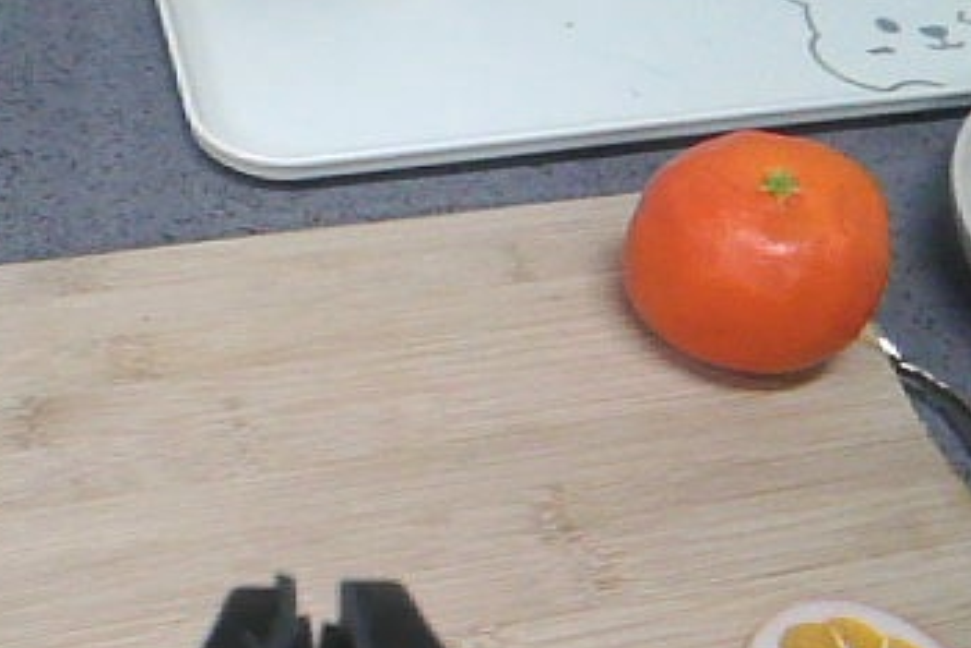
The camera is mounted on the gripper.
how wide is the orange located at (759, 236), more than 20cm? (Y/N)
N
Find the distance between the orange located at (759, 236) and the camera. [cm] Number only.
36.4
